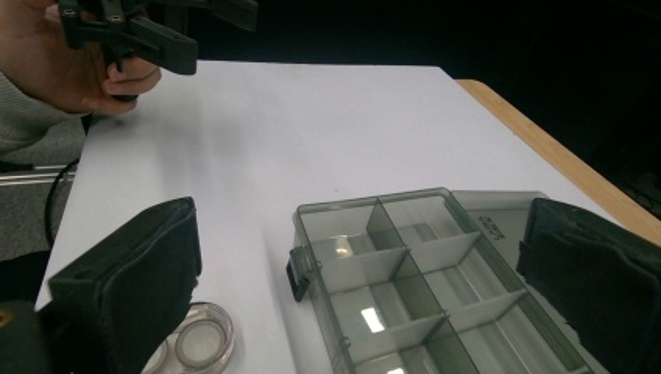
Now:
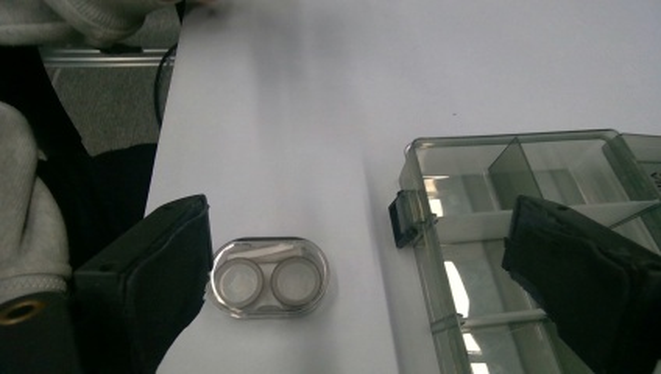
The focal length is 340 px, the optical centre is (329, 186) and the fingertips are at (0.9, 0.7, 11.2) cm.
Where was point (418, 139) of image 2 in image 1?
[301, 206]
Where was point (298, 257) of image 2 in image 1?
[202, 320]
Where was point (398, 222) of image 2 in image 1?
[293, 277]
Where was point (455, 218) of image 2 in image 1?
[337, 262]
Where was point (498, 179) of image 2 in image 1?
[376, 238]
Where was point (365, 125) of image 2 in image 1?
[261, 204]
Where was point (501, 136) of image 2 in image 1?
[365, 198]
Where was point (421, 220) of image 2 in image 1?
[310, 269]
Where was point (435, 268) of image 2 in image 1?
[325, 306]
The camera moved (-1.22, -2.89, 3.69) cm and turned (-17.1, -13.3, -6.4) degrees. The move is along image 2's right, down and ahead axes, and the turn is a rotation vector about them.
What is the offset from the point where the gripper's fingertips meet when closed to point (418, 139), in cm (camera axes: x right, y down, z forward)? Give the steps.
Same point in image 1: (301, 206)
Lens distortion: small
With the camera's turn undone = (301, 206) rotated by (17.1, 13.3, 6.4) degrees = (385, 104)
Disparity in y = 104 − 139 = -35 px
Pixels from centre = 104 − 186 = -82 px
Depth = (focal length × move down − pixels from centre × move ahead) ÷ disparity = (340 × (-2.89) − (-82) × 3.69) ÷ (-35) = (-982.6 − (-302.58)) ÷ (-35) = -680.02 ÷ (-35) = 19.4 cm
Right of the camera = (x − centre x) × depth ÷ focal length = (418 − 329) × 19.4 ÷ 340 = 5.1 cm
Down from the camera = (y − centre y) × depth ÷ focal length = (139 − 186) × 19.4 ÷ 340 = -2.7 cm
Offset = (right, down, depth) − fingertips = (5.1, -2.7, 19.4) − (0.9, 0.7, 11.2) = (4.2, -3.4, 8.2) cm
Between the fingers? no
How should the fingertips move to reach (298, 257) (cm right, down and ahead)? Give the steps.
Same point in image 1: (202, 320)
Lens distortion: small
With the camera's turn undone = (202, 320) rotated by (17.1, 13.3, 6.4) degrees = (284, 199)
Disparity in y = 199 − 257 = -58 px
Pixels from centre = 199 − 186 = 13 px
Depth = (focal length × move down − pixels from centre × move ahead) ÷ disparity = (340 × (-2.89) − 13 × 3.69) ÷ (-58) = (-982.6 − 47.97) ÷ (-58) = -1030.57 ÷ (-58) = 17.8 cm
Right of the camera = (x − centre x) × depth ÷ focal length = (298 − 329) × 17.8 ÷ 340 = -1.6 cm
Down from the camera = (y − centre y) × depth ÷ focal length = (257 − 186) × 17.8 ÷ 340 = 3.7 cm
Offset = (right, down, depth) − fingertips = (-1.6, 3.7, 17.8) − (0.9, 0.7, 11.2) = (-2.5, 3.0, 6.6) cm
Between the fingers? no
